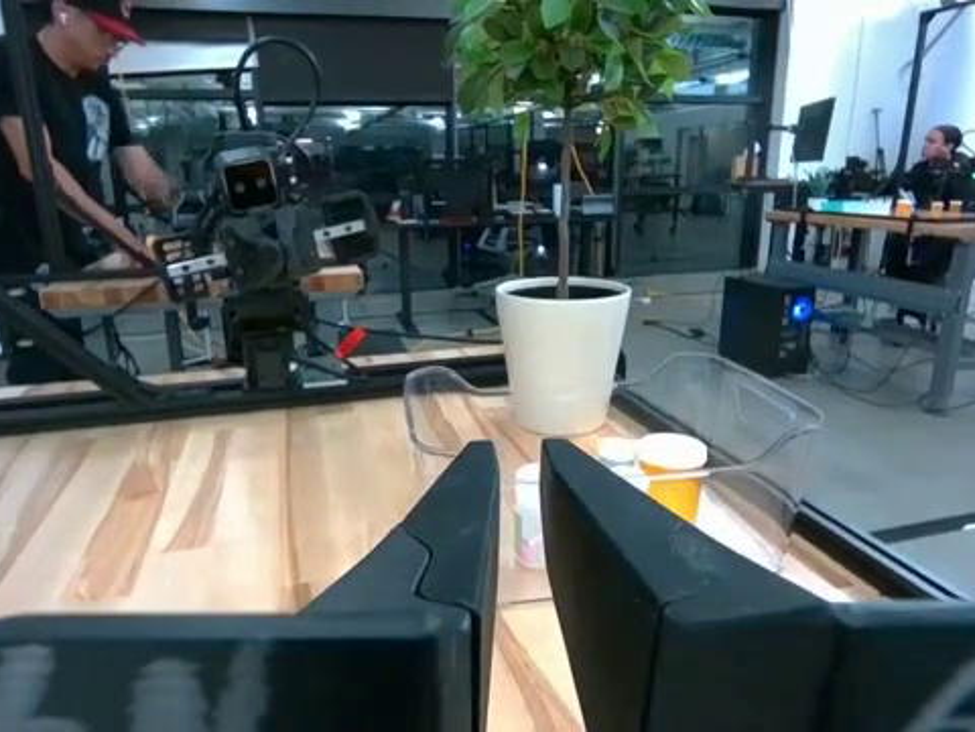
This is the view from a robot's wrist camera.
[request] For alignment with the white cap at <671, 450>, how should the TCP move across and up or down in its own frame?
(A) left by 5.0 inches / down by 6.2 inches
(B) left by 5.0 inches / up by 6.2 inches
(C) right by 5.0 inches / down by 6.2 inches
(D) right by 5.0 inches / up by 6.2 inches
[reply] (C)
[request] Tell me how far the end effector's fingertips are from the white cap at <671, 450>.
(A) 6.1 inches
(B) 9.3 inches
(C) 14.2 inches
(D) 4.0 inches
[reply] (C)
